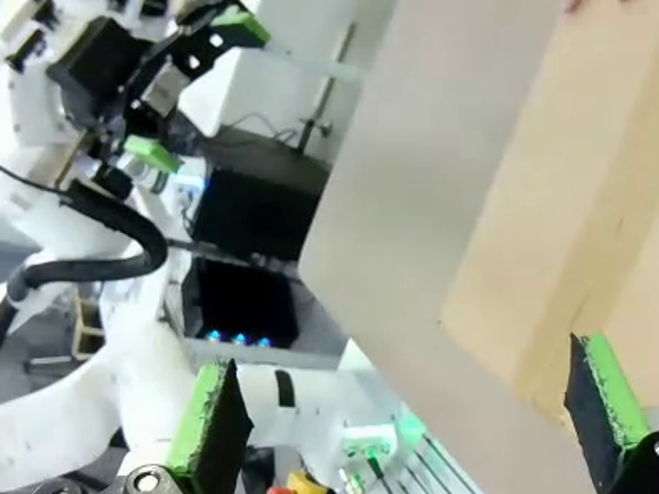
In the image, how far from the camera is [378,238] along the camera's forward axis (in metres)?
0.74

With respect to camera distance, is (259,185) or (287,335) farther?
(287,335)

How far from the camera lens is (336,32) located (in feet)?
8.46

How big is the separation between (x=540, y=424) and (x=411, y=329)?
204 mm

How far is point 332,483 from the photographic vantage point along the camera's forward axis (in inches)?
33.66

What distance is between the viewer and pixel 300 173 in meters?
1.96

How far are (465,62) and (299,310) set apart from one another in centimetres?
176.0

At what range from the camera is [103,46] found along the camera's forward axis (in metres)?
0.37

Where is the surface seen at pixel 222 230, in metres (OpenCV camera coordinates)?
(-0.308, -0.047, 1.729)

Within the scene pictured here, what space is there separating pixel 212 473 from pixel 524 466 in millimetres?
440

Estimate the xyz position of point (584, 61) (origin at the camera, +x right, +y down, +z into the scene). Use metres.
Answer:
(0.177, -0.130, 0.387)

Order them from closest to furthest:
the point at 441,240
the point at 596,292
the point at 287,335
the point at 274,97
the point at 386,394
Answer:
the point at 596,292, the point at 441,240, the point at 386,394, the point at 287,335, the point at 274,97

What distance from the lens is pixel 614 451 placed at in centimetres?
10.1

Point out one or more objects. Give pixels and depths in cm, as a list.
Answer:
- box (648, 228): 32.6 cm

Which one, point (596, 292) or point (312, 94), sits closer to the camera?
point (596, 292)

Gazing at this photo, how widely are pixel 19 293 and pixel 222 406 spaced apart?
0.57 metres

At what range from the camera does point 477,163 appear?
0.62m

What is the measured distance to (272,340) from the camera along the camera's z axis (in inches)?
90.85
